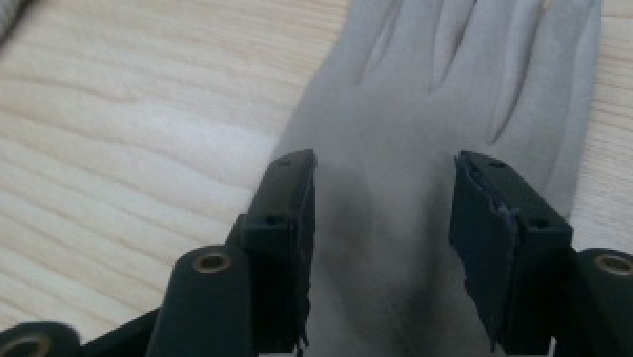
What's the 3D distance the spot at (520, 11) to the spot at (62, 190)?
15.8 cm
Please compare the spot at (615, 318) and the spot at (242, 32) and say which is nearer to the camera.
the spot at (615, 318)
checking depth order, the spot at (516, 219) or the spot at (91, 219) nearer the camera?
the spot at (516, 219)
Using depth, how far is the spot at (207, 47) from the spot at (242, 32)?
1.4 cm
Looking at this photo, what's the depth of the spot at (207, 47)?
16.3 cm
